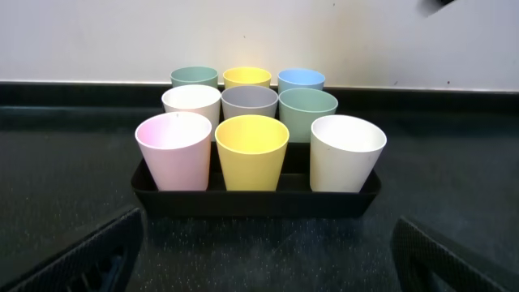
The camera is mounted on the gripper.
To set a cup at the far right of the pair in the image, next to which object should it go, the yellow cup located at (251, 134) or the pink cup located at (172, 134)?
A) the yellow cup
B) the pink cup
A) the yellow cup
If some code reports x(the pink cup located at (172, 134)) < x(the yellow cup located at (251, 134)) for this photo, which way across the image, right or left, does its x-axis run?
A) left
B) right
B) right
